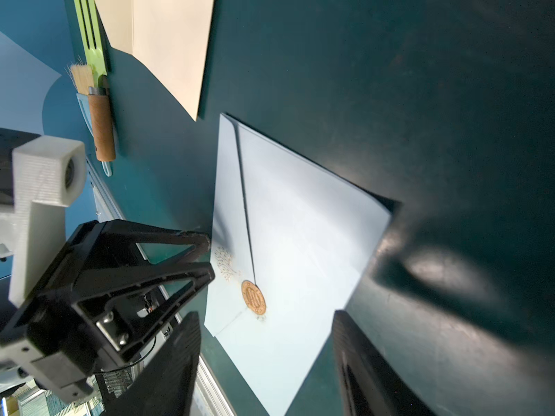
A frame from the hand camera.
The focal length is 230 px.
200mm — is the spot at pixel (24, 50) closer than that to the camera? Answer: No
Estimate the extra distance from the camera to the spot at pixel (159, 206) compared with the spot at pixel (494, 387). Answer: 177mm
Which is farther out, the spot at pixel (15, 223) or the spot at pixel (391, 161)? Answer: The spot at pixel (15, 223)
